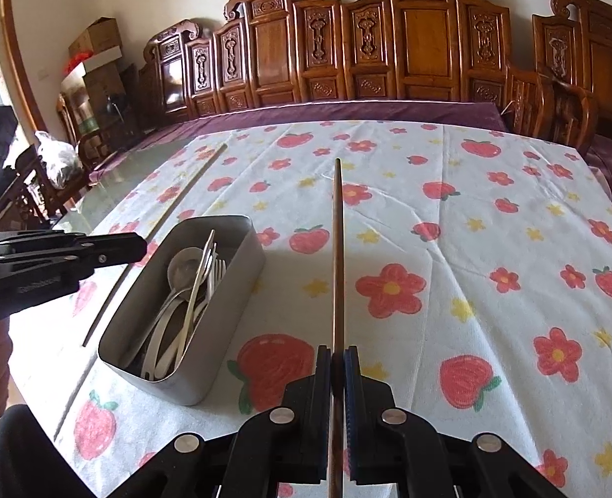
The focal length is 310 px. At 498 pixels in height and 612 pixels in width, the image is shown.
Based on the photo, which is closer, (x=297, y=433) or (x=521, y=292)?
(x=297, y=433)

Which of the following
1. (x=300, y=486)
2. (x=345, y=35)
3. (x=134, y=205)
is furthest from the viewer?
(x=345, y=35)

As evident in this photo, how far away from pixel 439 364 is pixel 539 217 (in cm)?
26.8

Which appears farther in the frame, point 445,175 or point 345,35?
point 345,35

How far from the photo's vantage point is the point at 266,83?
4.392 feet

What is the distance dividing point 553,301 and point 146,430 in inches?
16.81

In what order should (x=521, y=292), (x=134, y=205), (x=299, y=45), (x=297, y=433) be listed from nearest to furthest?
(x=297, y=433)
(x=521, y=292)
(x=134, y=205)
(x=299, y=45)

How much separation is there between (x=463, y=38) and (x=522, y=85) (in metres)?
0.399

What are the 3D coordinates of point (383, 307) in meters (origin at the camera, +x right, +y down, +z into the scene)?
(0.073, 0.055, 0.278)

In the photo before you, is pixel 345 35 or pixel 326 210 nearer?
pixel 326 210

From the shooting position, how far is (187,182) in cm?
60.5

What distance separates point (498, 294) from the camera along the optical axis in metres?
0.257

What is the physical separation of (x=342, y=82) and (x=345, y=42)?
0.191 meters

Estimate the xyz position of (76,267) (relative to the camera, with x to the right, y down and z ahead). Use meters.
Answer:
(-0.125, 0.006, 0.131)

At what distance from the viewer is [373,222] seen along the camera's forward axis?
0.375 meters

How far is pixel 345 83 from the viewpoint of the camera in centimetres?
119.5

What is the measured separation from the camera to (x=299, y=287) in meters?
0.320

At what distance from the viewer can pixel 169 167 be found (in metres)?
0.717

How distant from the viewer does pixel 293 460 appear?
63mm

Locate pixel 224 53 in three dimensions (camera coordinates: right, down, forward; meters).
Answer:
(-0.452, -1.042, 1.338)

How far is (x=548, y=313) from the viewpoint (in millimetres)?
224

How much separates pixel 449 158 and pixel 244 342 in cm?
43.3

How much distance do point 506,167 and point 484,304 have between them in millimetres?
308
